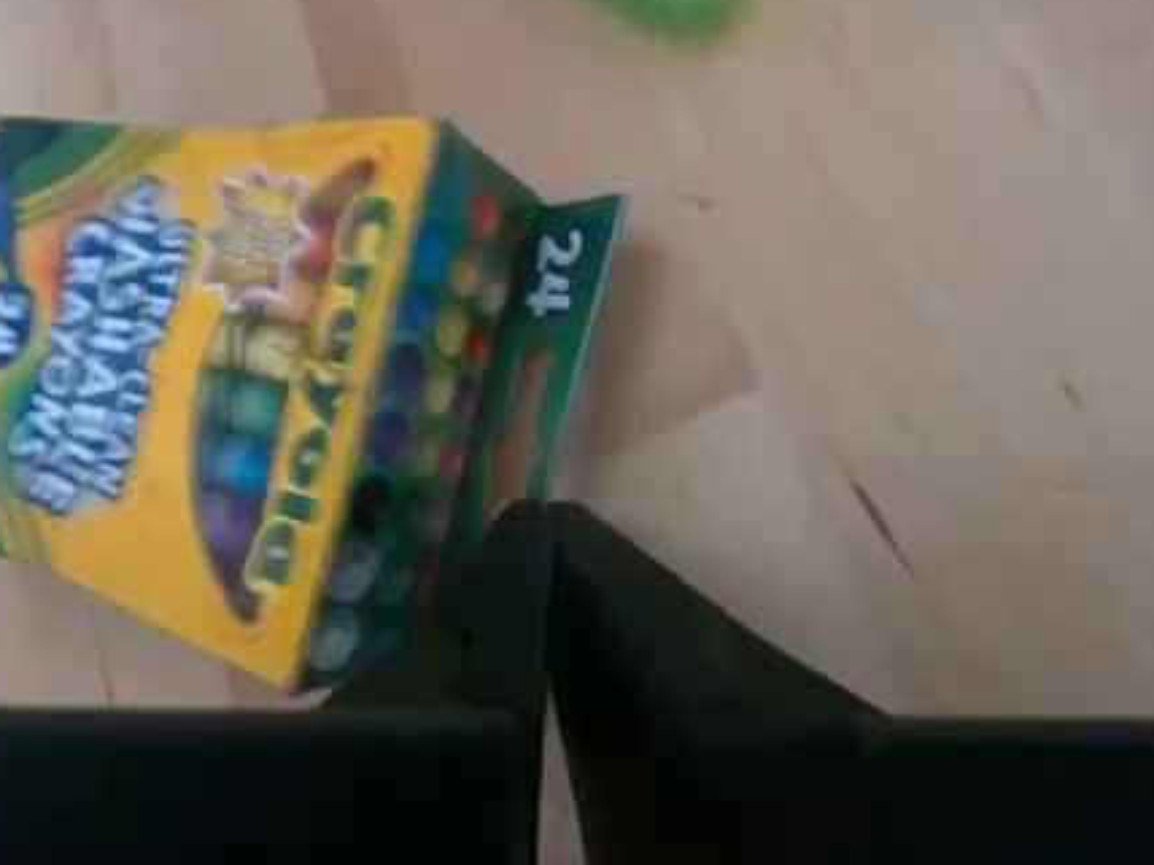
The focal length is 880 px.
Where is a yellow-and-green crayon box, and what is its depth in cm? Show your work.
Pixel: (198, 392)
Edge pixels: (134, 612), (279, 126)
Span in the image = √((279 − 134)² + (612 − 126)²) = 507 px
Physical span ≈ 6.7 cm
Distance from the camera = focal length × physical span ÷ span in the image = 880 × 6.7 ÷ 507 = 11.6 cm
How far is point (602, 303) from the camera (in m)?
0.12
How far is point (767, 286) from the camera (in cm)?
11.0
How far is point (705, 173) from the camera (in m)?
0.12
